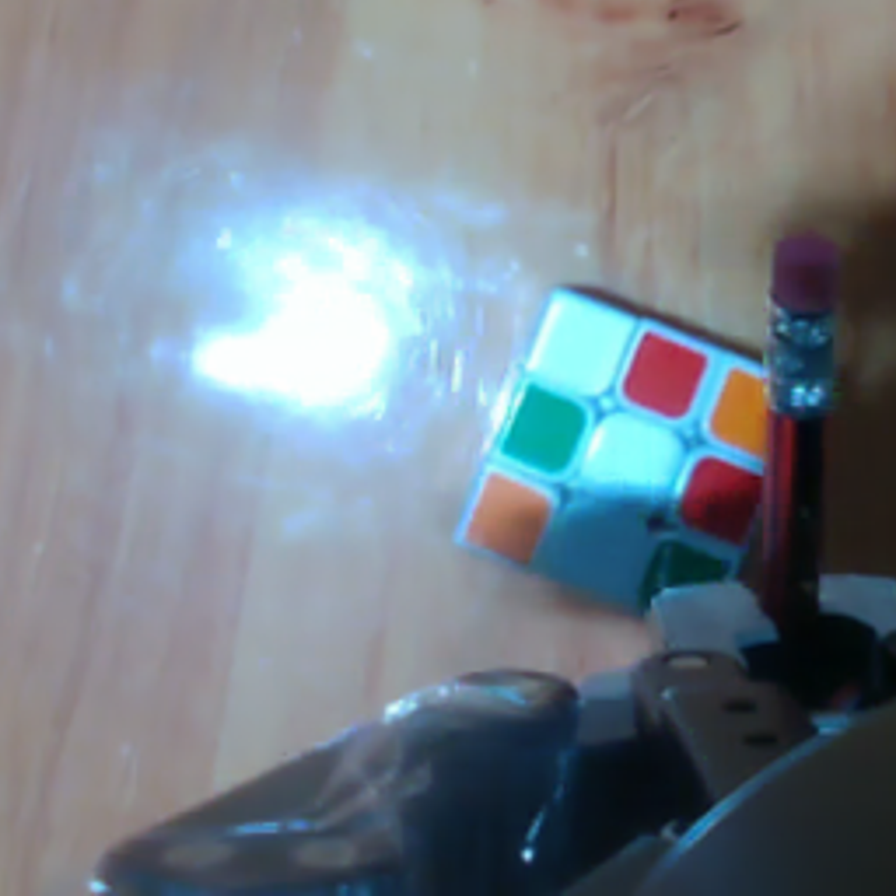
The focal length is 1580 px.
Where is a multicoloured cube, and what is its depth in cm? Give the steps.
Pixel: (617, 491)
Edges: (580, 591), (681, 333)
Size in pixels = sqrt((681 - 580)^2 + (591 - 333)^2) = 277 px
True size ≈ 5.5 cm
Depth = focal length * true size / size in pixels = 1580 * 5.5 / 277 = 31.4 cm
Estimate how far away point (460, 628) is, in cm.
36.8
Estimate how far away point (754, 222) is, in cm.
37.0
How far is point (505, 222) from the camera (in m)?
0.370
